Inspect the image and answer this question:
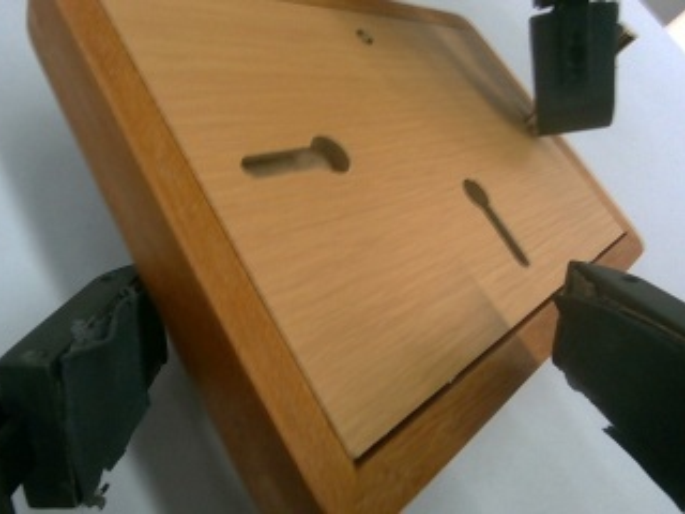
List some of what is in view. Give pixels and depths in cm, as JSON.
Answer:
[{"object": "board", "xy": [369, 279], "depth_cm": 8.2}]

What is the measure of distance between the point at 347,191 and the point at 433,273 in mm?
23

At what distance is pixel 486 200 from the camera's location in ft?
0.40

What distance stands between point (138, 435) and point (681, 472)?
96 millimetres

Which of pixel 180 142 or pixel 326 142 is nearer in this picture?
pixel 180 142

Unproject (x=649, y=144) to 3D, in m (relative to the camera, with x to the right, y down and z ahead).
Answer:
(0.175, -0.064, 0.273)

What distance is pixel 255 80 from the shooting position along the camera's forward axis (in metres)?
0.09

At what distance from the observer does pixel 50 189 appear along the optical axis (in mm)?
112

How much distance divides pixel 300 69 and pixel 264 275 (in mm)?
52

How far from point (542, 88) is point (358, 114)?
0.287 feet

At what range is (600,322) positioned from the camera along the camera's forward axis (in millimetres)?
81

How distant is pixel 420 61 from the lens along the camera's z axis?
0.478ft

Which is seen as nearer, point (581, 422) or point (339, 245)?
point (339, 245)

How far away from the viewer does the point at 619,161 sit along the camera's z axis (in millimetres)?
248

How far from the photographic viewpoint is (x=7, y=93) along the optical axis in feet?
0.39

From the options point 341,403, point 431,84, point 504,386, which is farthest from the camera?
point 431,84

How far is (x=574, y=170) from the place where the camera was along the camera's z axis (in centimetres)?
17.7

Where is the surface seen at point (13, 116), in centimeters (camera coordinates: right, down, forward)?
(-8.6, -3.7, 11.6)
